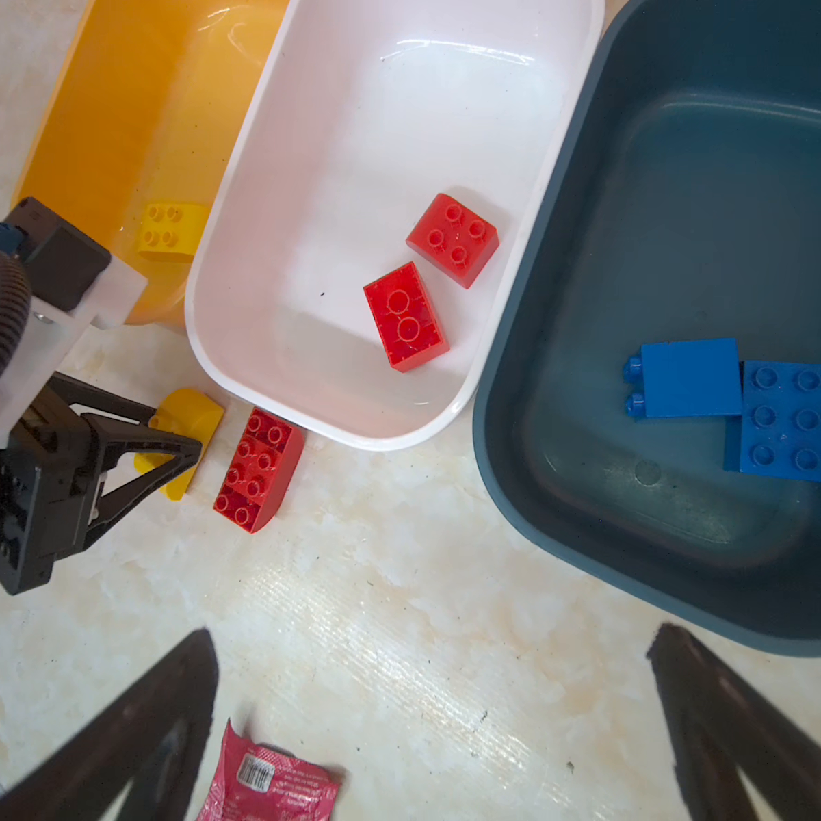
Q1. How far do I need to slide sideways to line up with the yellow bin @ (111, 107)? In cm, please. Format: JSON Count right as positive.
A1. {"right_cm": -22.1}

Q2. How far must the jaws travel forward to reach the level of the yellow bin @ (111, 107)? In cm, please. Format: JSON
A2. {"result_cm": 30.9}

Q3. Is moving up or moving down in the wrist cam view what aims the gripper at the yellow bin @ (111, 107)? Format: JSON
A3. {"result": "up"}

